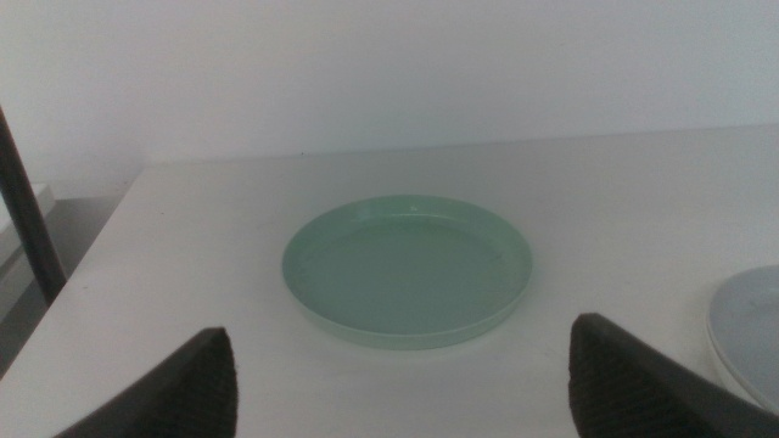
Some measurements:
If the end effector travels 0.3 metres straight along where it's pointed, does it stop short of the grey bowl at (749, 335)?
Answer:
no
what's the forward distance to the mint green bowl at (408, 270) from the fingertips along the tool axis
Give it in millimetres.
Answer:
Something like 276 millimetres.
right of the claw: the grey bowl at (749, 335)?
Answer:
yes
